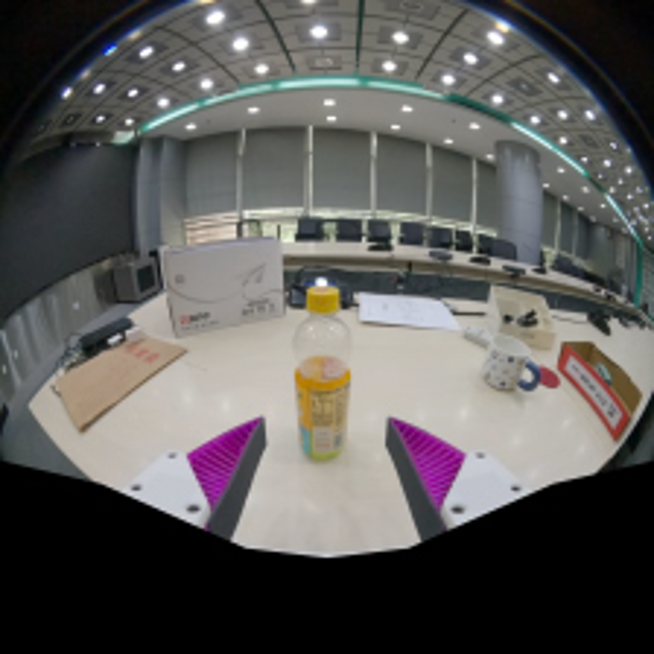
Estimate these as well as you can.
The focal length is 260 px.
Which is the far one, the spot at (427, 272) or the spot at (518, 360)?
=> The spot at (427, 272)
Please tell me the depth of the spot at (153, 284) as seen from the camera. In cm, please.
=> About 325 centimetres
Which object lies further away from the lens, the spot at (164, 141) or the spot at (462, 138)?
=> The spot at (462, 138)
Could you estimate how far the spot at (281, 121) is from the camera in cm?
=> About 360 centimetres
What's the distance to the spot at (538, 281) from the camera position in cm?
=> About 177 centimetres
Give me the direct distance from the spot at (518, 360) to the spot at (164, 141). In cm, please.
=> About 544 centimetres
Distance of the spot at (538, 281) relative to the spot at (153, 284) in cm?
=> About 496 centimetres
